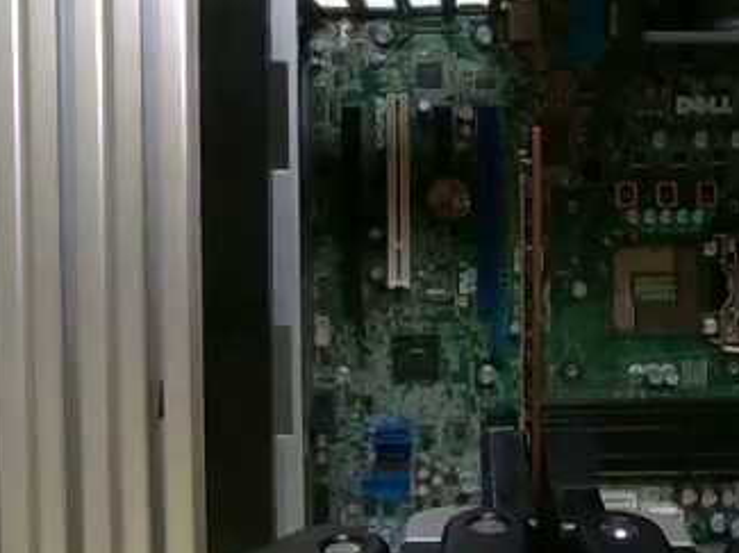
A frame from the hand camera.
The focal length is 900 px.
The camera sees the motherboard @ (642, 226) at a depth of 40 cm.
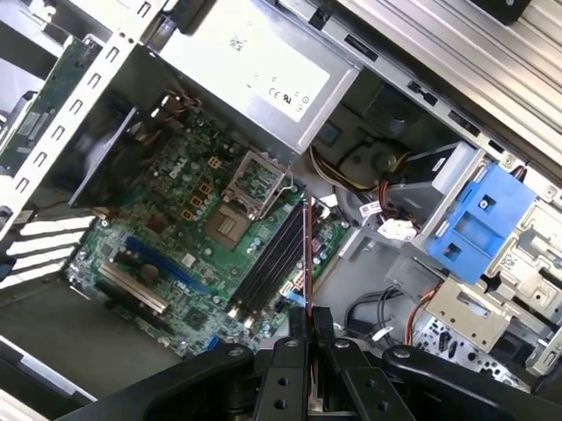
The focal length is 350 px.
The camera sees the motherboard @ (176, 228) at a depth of 40 cm.
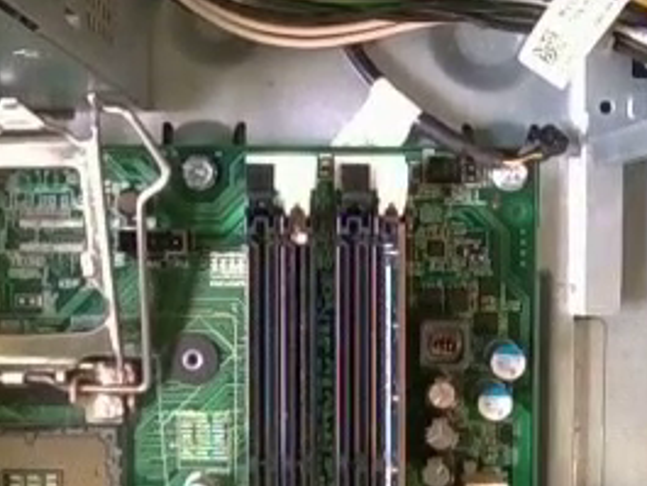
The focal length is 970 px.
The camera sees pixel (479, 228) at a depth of 23 cm.
